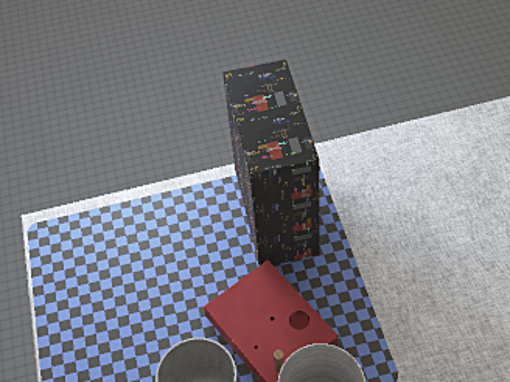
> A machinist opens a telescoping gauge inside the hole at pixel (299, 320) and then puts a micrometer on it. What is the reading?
2.5 cm
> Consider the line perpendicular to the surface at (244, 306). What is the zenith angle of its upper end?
0 degrees
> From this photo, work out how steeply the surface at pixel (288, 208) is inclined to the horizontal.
90 degrees
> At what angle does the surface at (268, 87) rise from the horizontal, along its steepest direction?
0 degrees
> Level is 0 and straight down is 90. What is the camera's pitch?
56 degrees
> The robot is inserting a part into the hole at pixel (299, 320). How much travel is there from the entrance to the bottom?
0.9 cm
